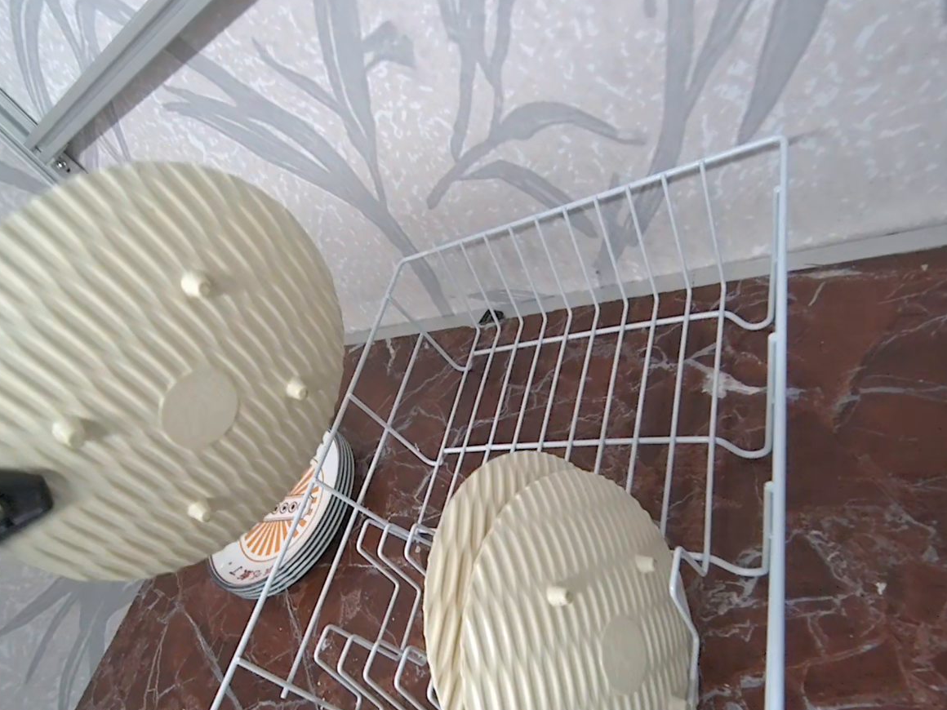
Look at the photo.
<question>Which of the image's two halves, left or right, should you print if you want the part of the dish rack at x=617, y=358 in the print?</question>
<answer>right</answer>
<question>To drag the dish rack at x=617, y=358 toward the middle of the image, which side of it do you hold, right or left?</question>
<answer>left</answer>
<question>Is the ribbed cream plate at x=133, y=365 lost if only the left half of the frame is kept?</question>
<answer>no</answer>
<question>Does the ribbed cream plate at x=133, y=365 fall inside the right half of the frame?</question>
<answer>no</answer>
